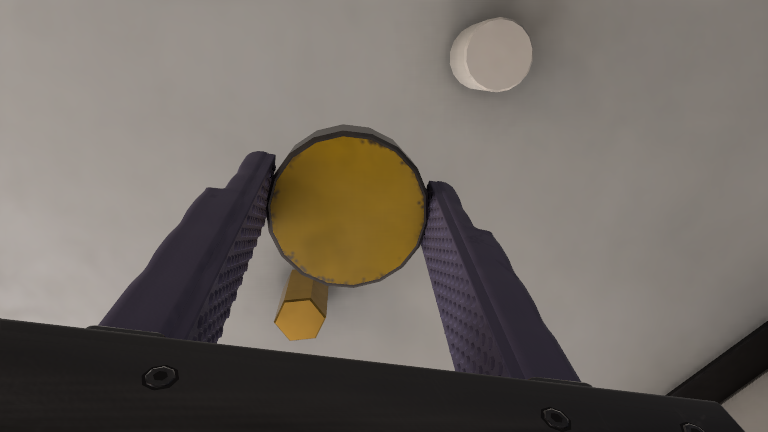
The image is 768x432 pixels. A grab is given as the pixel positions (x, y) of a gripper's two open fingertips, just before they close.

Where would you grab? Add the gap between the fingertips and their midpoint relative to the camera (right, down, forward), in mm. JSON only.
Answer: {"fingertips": [[482, 2], [486, 107]], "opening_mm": 61, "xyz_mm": [62, -98, 301]}

